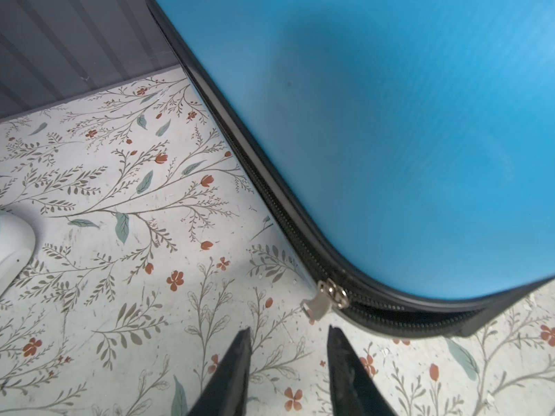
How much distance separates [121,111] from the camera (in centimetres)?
35.3

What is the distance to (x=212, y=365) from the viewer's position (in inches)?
7.27

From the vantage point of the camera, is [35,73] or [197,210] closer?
[197,210]

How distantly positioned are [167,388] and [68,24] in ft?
1.525

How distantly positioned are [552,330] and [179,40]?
0.320 m

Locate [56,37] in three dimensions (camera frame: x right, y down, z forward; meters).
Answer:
(-0.323, -0.234, 0.357)

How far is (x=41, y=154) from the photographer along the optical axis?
33.1cm

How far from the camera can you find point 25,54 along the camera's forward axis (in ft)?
1.192

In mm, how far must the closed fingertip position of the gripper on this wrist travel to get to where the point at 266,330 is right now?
106

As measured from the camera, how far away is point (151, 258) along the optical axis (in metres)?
0.235

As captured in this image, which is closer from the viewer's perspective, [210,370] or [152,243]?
[210,370]

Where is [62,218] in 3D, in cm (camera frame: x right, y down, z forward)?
(-24.0, 1.1, 27.4)

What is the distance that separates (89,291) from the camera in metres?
0.228

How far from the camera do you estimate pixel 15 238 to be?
0.237 m

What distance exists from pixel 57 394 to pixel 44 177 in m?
0.241

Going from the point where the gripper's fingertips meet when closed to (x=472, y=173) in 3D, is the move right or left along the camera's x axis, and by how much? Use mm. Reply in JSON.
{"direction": "right", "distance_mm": 36}

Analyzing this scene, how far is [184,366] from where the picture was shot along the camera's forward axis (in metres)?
0.187

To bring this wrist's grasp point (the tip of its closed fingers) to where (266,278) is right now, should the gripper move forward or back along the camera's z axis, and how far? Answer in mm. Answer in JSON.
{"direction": "forward", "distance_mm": 116}

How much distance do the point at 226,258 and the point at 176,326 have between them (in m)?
0.066

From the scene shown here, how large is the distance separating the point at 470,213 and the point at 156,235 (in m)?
0.260

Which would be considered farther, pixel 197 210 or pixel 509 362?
pixel 197 210

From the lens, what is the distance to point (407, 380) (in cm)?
16.2

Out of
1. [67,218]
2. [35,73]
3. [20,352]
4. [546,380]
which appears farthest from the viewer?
[35,73]

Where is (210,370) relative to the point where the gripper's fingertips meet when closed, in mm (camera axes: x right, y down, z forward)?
(-55, 67, 89)

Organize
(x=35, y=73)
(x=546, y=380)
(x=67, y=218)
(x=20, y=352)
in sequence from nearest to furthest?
(x=546, y=380) < (x=20, y=352) < (x=67, y=218) < (x=35, y=73)

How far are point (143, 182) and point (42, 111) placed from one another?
0.252 meters

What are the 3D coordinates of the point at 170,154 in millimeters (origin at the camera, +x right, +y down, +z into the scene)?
(-132, -62, 298)
